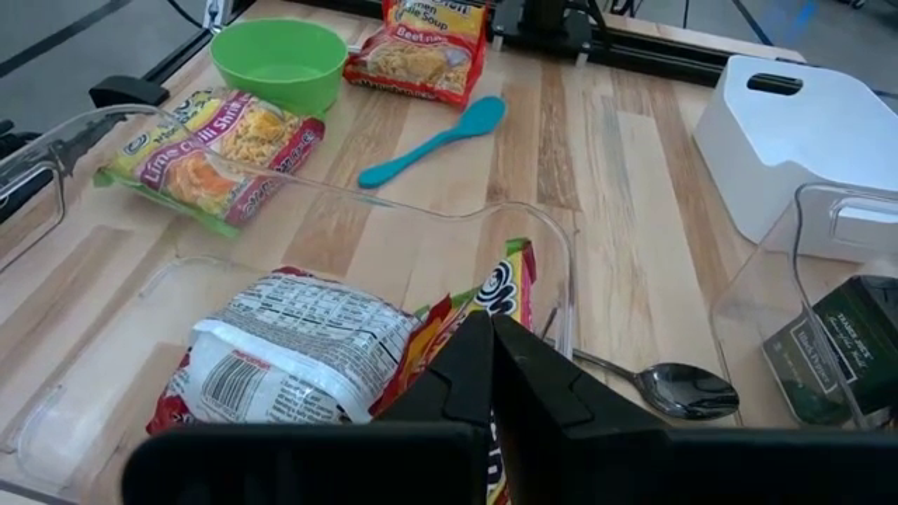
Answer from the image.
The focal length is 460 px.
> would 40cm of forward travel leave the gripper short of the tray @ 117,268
no
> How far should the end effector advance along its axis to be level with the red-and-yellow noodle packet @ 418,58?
39.5cm
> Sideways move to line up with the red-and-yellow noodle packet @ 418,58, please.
left 4.1cm
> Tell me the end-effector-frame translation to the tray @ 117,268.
left 22.6cm, down 5.7cm, forward 17.5cm
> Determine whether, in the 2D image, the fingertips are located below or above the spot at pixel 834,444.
above
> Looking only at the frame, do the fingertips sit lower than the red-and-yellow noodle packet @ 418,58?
yes
